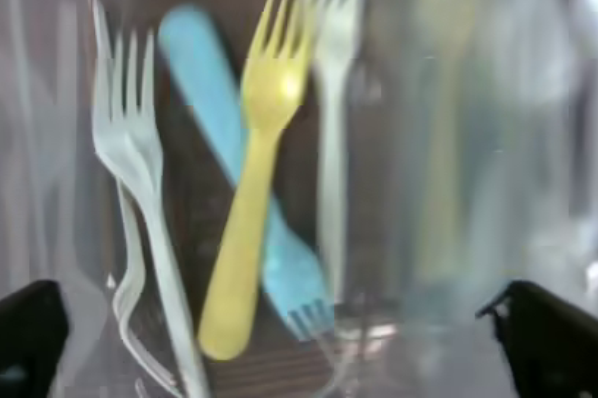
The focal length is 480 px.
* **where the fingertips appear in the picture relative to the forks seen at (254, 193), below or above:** below
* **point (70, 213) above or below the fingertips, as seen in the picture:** above
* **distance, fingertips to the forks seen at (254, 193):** 4 inches
